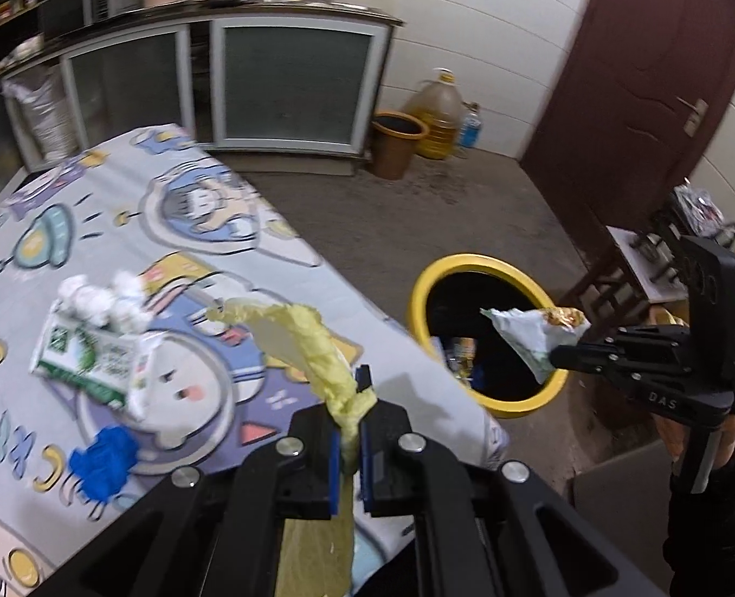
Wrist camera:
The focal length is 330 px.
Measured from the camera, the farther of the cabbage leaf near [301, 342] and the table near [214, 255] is the table.
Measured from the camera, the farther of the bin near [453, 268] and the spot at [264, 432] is the bin near [453, 268].
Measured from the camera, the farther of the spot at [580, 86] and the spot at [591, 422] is the spot at [580, 86].
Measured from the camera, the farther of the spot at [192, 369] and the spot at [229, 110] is the spot at [229, 110].
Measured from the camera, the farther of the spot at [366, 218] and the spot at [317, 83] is the spot at [366, 218].
